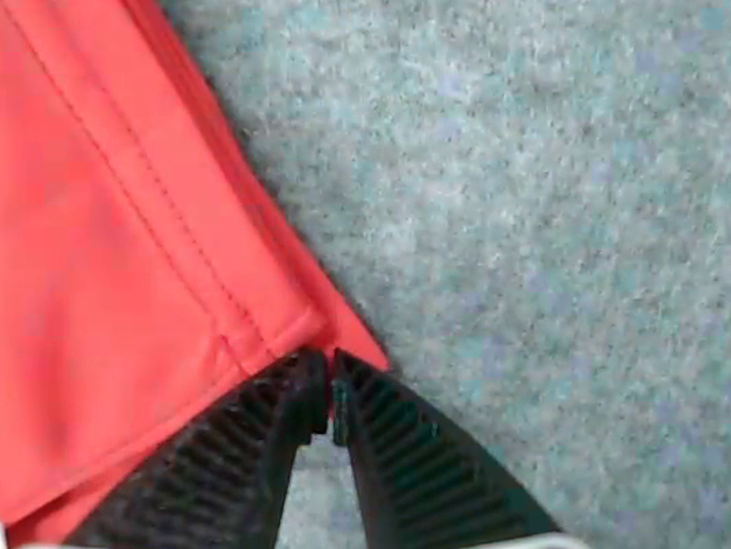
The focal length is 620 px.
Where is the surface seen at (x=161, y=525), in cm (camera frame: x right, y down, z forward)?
(-2.8, 3.4, 8.4)

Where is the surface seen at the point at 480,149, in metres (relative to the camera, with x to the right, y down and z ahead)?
(0.025, -0.027, 0.137)

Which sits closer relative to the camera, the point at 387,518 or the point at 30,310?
the point at 387,518

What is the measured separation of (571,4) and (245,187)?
8.1 cm

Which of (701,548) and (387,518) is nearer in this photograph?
(387,518)

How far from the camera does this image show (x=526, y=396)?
0.140 meters

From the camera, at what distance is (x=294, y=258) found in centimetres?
13.3

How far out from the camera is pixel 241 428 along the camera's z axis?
0.105m

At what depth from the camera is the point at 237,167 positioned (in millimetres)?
131

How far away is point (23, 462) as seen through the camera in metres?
0.130

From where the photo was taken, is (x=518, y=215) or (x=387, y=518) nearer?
(x=387, y=518)

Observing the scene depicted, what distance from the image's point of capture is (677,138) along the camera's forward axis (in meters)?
0.140

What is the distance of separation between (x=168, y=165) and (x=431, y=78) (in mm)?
59

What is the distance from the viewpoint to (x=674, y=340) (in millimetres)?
142

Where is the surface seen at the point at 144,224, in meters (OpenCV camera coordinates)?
(-0.046, -0.010, 0.131)

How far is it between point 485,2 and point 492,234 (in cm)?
5.0

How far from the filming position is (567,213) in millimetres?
139

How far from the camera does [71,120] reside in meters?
0.128

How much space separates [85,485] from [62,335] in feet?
0.106

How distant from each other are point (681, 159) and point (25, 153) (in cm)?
14.1

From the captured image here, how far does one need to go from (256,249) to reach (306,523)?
0.212 ft
